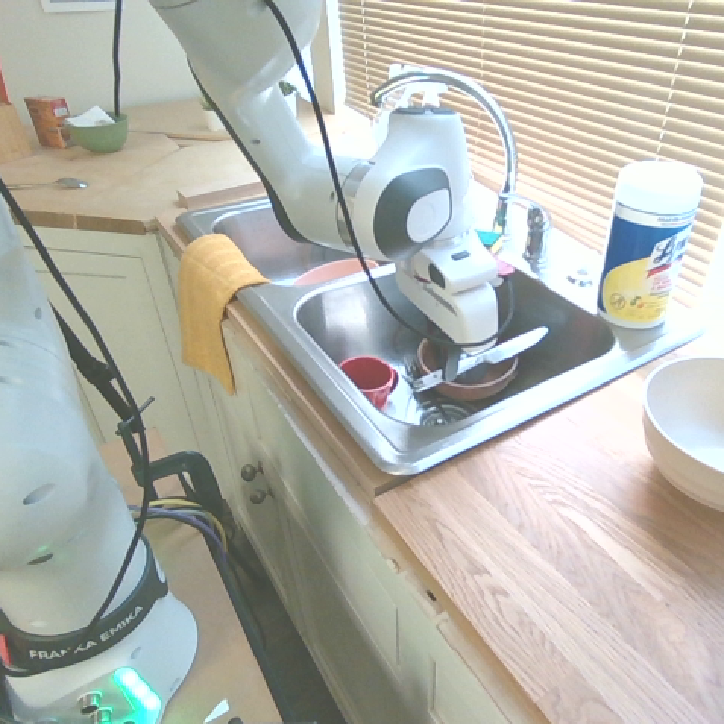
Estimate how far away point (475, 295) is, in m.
0.661
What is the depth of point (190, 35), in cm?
40.1
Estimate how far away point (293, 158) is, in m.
0.595
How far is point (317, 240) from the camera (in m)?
0.624
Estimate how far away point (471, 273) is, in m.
0.649
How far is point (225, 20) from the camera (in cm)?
38.5
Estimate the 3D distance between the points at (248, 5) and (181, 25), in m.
0.050
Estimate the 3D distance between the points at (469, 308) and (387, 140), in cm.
19.2
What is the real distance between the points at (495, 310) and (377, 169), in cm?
20.2
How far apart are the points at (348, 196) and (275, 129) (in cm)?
8.9
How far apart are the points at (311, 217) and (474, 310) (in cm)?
19.7
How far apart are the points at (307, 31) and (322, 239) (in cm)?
22.4
